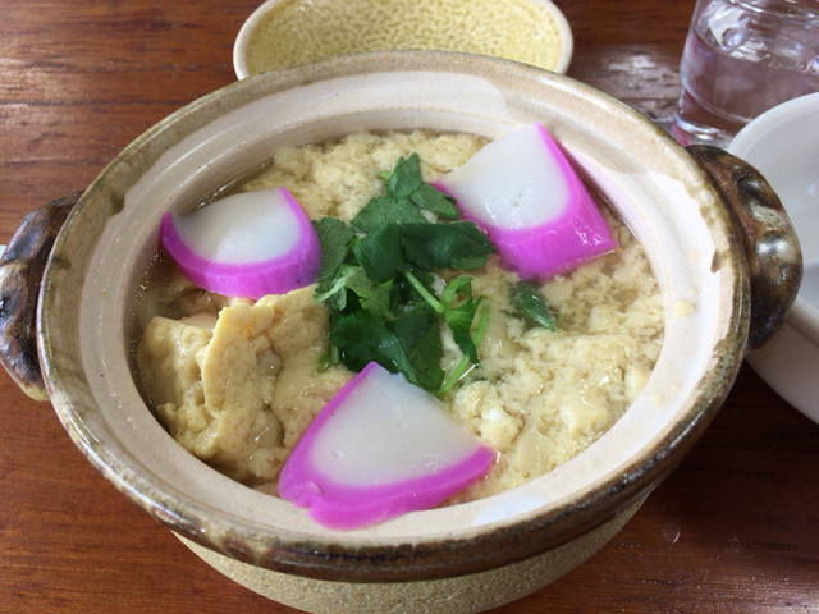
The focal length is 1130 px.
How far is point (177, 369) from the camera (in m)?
0.299
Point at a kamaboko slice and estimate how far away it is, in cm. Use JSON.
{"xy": [379, 454], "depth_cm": 28.3}
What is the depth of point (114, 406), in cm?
28.3
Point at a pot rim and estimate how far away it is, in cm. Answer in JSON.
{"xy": [355, 548], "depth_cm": 24.3}
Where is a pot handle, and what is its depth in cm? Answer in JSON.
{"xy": [758, 237], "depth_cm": 29.5}
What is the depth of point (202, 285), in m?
0.328
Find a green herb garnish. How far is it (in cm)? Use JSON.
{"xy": [402, 282], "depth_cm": 32.0}
